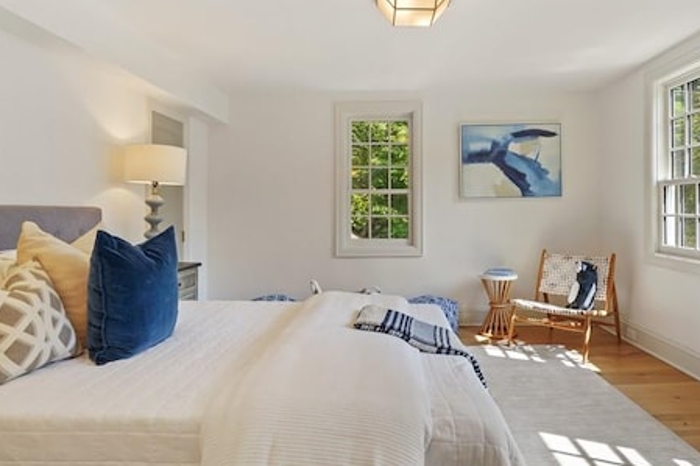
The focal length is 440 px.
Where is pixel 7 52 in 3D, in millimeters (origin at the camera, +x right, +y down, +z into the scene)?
(-1696, -908, 2236)

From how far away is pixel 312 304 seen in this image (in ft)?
6.91

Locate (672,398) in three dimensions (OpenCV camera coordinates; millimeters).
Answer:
(1994, 1011, 2670)

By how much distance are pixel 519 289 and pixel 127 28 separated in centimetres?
398

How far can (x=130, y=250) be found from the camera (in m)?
1.69

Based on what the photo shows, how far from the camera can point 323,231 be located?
4523 millimetres

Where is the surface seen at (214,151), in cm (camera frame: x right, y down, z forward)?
(-138, -85, 456)

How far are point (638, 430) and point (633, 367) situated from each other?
1080 mm

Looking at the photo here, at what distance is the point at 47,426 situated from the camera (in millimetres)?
1204

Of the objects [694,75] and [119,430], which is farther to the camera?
[694,75]

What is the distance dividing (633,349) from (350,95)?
3.43m

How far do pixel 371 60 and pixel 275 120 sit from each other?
4.80 ft

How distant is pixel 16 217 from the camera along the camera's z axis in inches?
87.9

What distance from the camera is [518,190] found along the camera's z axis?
14.2 feet

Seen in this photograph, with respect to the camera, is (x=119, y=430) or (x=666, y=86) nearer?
(x=119, y=430)

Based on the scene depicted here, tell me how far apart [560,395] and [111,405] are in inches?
98.5

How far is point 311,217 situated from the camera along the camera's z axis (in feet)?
14.9

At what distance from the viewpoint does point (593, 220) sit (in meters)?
4.31

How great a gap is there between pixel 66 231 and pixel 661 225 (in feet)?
13.6

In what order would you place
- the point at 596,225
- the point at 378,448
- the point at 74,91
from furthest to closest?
1. the point at 596,225
2. the point at 74,91
3. the point at 378,448

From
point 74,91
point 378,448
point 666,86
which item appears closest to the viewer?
point 378,448

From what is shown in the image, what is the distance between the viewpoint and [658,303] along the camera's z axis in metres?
3.38

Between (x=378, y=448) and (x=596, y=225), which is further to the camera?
(x=596, y=225)
